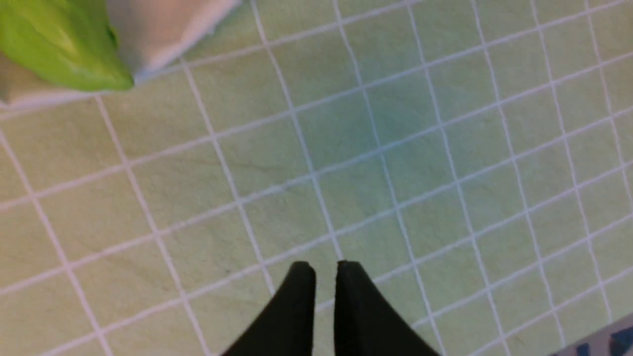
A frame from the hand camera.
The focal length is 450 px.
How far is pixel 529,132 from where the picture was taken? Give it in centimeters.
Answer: 33.0 cm.
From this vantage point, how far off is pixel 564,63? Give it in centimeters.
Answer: 33.7 cm.
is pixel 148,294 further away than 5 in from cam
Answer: Yes.
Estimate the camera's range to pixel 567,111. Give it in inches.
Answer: 13.5 in.
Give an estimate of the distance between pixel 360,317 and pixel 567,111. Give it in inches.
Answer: 12.7 in.
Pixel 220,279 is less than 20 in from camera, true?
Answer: Yes.
